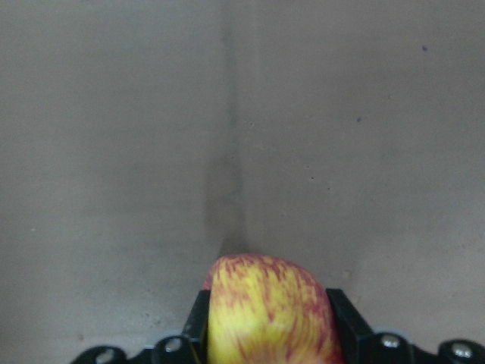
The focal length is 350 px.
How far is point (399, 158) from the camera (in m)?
0.18
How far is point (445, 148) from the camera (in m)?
0.18
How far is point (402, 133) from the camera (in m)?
0.18
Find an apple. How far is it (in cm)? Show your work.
Location: (271, 315)
Edges: (209, 309), (330, 309)
Size in the image = 330 − 209 = 121 px
Real size ≈ 4.6 cm
Depth = focal length × real size ÷ size in the image = 350 × 4.6 ÷ 121 = 13.3 cm
